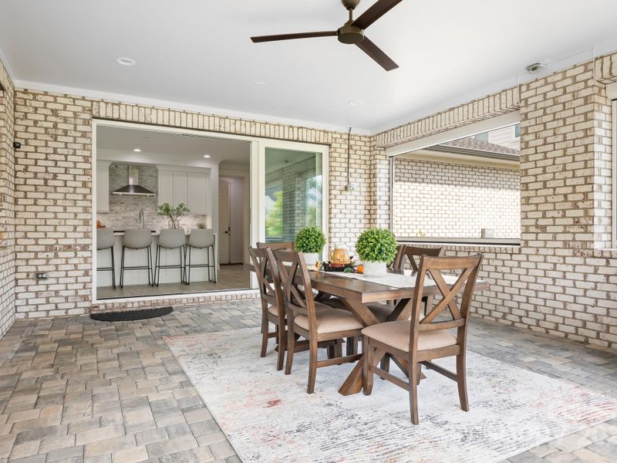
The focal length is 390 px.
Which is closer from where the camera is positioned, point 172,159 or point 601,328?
point 601,328

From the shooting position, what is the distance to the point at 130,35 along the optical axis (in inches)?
131

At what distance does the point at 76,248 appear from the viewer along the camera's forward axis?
4.62 metres

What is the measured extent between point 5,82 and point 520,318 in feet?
18.7

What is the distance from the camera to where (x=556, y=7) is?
9.37 feet

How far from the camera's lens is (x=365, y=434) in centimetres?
193

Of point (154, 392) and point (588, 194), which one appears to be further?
point (588, 194)

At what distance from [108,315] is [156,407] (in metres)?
2.72

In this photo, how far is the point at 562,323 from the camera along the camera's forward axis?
3.66 meters

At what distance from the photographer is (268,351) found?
3.28m

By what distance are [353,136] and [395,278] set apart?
413 centimetres

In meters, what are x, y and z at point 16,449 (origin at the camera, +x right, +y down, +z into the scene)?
(-1.33, 0.99, 1.81)

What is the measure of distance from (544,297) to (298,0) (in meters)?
3.46

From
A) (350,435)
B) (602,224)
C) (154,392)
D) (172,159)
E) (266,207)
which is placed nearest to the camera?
(350,435)

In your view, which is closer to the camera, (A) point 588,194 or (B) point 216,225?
(A) point 588,194

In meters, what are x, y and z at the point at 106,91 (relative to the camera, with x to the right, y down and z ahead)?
(-2.39, -1.66, 4.70)

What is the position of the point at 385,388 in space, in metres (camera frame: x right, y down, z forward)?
(0.49, 1.00, 2.49)

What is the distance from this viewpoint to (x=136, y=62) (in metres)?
3.84

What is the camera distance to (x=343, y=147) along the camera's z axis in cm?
625

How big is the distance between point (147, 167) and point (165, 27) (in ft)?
21.3

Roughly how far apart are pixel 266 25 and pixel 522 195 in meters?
3.02

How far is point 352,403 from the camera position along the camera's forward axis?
2.27 metres

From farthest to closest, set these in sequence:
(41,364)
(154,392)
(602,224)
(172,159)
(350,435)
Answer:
(172,159) > (602,224) > (41,364) > (154,392) > (350,435)
